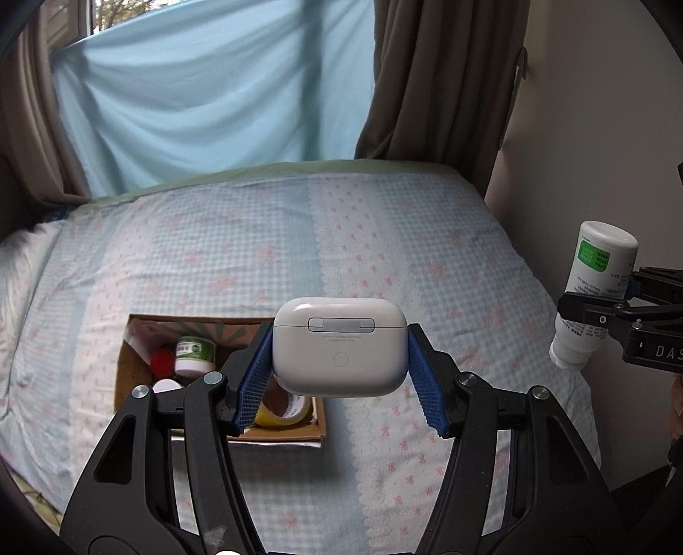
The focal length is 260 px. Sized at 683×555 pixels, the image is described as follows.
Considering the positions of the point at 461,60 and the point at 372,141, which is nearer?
the point at 461,60

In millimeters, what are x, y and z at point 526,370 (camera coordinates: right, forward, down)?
(358, 381, 211)

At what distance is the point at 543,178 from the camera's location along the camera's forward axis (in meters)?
0.597

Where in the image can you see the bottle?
(593, 290)

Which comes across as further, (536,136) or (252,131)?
(252,131)

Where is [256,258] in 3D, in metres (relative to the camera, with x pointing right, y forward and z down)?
(-0.177, 0.529, -0.006)

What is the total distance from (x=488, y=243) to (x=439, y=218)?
14.2 cm

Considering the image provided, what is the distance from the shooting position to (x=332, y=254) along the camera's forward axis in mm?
544

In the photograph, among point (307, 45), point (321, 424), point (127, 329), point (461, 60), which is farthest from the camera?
point (307, 45)

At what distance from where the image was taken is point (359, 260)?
539mm

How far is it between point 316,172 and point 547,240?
730mm

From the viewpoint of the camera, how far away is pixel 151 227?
57.5 centimetres

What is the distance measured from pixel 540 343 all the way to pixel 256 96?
3.556 feet

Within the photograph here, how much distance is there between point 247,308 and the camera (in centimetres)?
45.7

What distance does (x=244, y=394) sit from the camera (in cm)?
7.0

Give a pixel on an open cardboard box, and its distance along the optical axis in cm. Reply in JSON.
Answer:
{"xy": [277, 433], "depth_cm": 26.8}

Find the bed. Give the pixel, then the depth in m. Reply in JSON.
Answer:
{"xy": [384, 239], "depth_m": 0.576}

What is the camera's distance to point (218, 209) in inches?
24.25

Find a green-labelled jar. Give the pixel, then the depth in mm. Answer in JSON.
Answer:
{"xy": [194, 354], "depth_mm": 333}

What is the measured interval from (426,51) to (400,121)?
24.3 centimetres

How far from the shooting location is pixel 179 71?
23.31 inches
